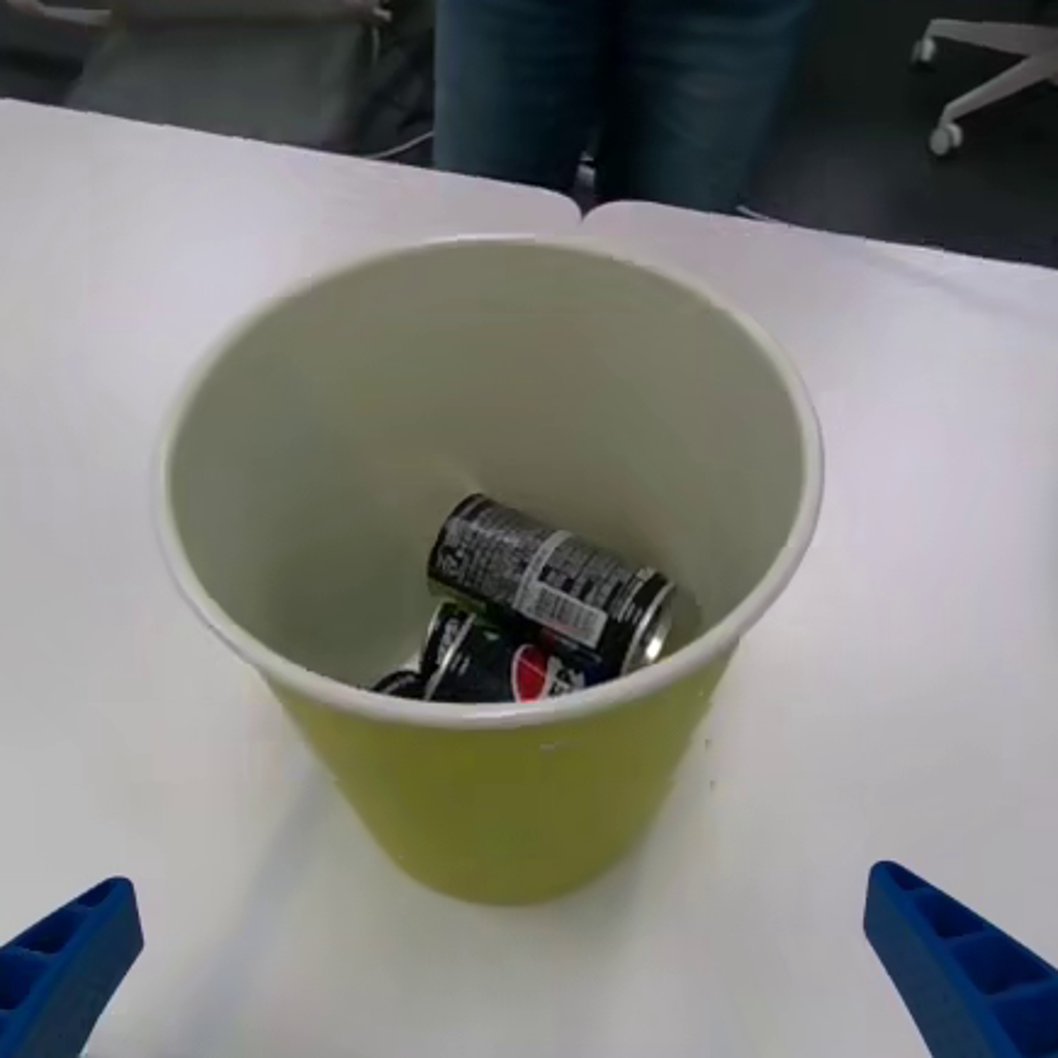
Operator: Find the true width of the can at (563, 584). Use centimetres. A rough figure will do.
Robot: 4 cm.
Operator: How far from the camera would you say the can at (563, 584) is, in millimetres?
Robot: 399 mm.
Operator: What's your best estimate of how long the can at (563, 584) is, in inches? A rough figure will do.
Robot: 4 in.
